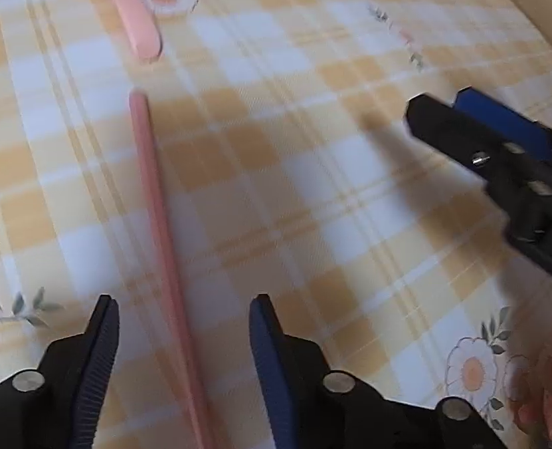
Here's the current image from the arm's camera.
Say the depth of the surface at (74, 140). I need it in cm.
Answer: 15.8 cm or so.
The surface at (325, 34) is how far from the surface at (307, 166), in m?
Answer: I'd say 0.108 m.
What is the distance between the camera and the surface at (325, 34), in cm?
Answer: Looks like 24.4 cm.
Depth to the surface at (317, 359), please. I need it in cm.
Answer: Somewhere near 9.1 cm.
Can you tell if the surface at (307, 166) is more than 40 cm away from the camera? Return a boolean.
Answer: false
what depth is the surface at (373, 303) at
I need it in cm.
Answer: It's about 17.6 cm away.
